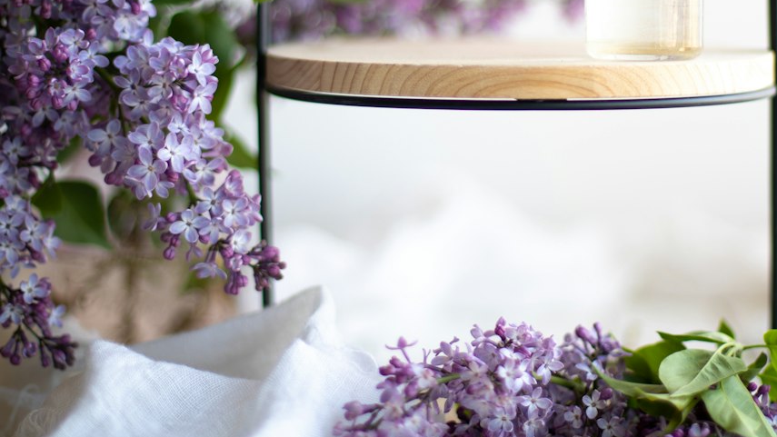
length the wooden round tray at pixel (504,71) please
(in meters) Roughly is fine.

Estimated 0.20 m.

